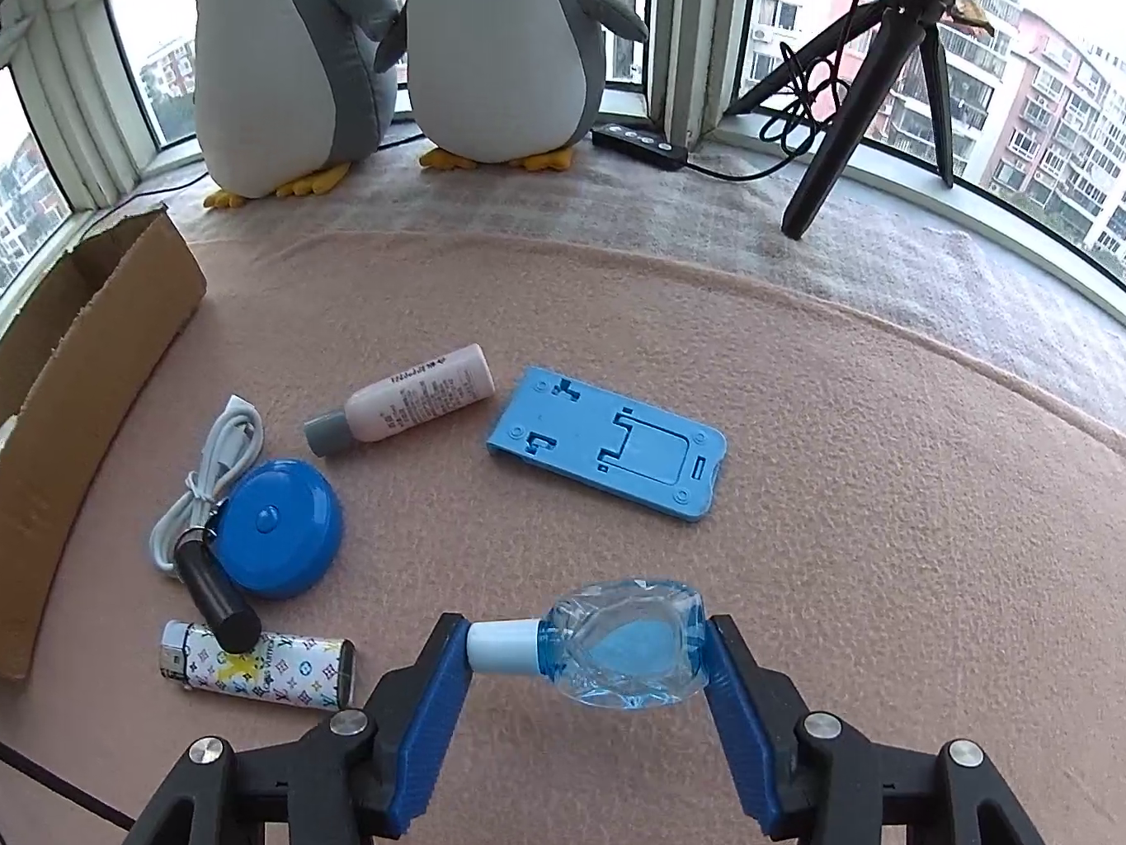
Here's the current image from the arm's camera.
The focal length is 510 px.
In this picture, the round blue case at (x=279, y=517) is positioned, with respect to the blue phone stand at (x=607, y=443), to the left.
Vertical direction in the photo, the patterned lighter to the pink tube: up.
In the photo, the patterned lighter appears, relative to the blue phone stand at (x=607, y=443), more to the left.
In the photo, the pink tube appears, relative to the black cylinder, more to the right.
Sliding the blue phone stand at (x=607, y=443) over to the black cylinder would move it in the image in this vertical direction: down.
